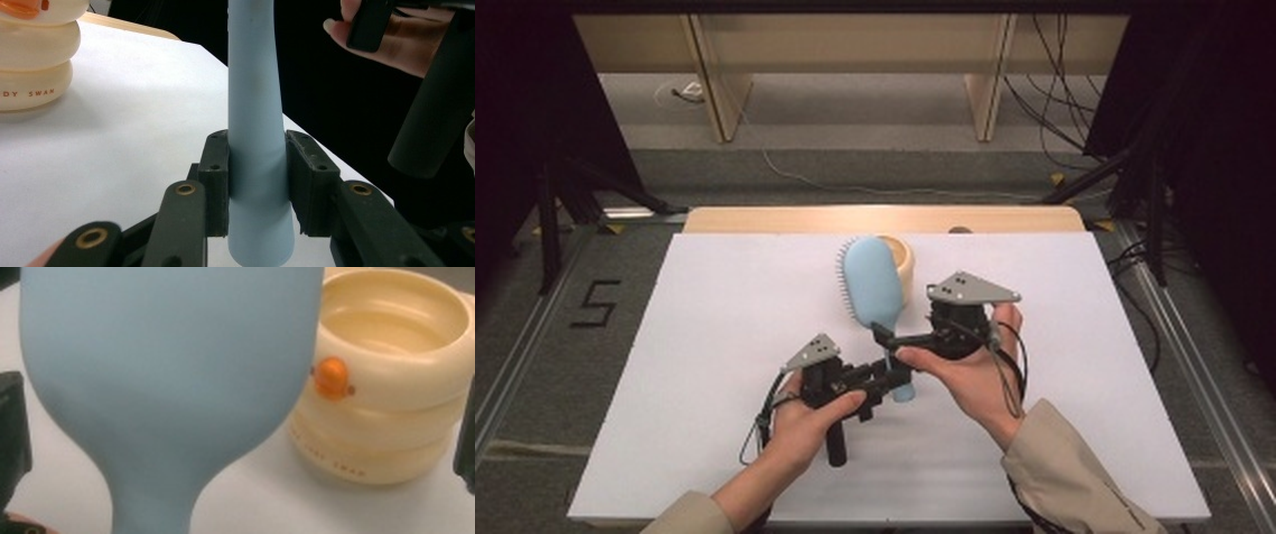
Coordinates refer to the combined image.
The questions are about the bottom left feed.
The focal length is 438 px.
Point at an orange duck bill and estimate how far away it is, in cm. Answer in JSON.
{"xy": [333, 378], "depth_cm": 21.3}
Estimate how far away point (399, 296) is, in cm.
26.9
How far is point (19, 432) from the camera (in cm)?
8.5
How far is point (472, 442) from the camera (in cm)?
8.3
